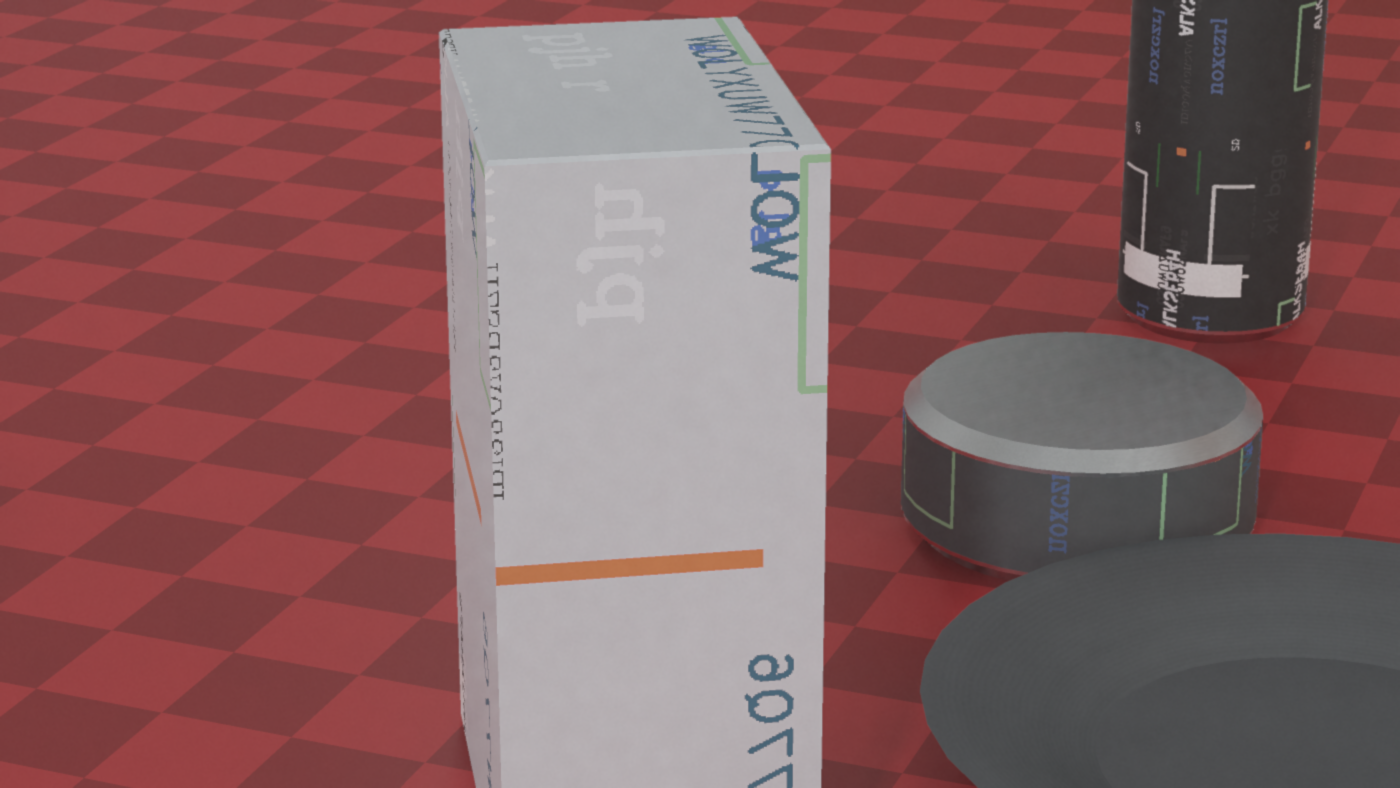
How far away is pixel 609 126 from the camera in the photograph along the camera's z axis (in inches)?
21.25

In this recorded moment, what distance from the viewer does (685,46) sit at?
589 millimetres

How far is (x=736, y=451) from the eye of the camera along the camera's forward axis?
1.795ft

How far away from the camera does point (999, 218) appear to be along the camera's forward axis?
0.970m

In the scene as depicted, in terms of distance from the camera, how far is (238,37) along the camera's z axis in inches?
46.26

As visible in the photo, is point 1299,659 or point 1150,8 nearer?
point 1299,659

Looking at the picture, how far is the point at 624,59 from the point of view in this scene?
22.86 inches

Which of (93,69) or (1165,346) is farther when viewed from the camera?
(93,69)

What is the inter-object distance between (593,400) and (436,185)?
47.3 centimetres

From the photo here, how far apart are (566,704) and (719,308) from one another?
0.260 ft

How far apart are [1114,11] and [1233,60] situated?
1.258ft

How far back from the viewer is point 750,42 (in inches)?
23.31

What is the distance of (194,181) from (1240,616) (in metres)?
0.447

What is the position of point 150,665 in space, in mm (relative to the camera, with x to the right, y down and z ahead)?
(-120, 59, 679)

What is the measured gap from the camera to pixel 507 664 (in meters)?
0.555

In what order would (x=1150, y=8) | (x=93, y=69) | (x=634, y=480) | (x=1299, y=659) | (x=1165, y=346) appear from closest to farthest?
(x=634, y=480) < (x=1299, y=659) < (x=1165, y=346) < (x=1150, y=8) < (x=93, y=69)

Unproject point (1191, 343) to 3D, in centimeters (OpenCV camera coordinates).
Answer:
(13.7, -1.4, 86.6)
